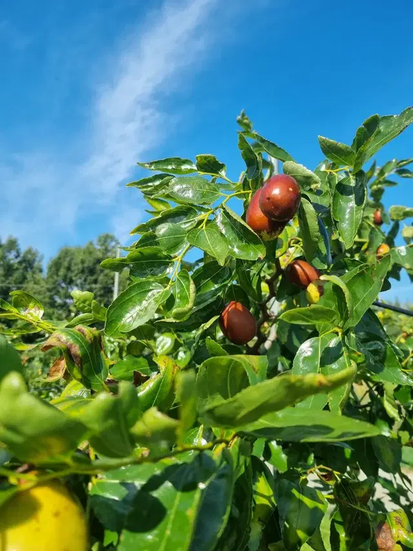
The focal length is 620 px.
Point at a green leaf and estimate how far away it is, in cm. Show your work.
Pixel: (266, 398)
Endpoints: (201, 416), (353, 373)
Size in pixels = √((353 - 201)² + (416 - 373)²) = 158 px
True size ≈ 6.3 cm
Depth = focal length × true size / size in pixels = 620 × 6.3 / 158 = 24.7 cm
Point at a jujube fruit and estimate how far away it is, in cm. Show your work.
Pixel: (262, 219)
Endpoints: (250, 203), (275, 238)
Size in pixels = √((275 - 250)² + (238 - 203)²) = 43 px
True size ≈ 3.2 cm
Depth = focal length × true size / size in pixels = 620 × 3.2 / 43 = 46.1 cm
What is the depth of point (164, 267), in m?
0.47
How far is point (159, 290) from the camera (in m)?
0.45
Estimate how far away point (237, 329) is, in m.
0.48
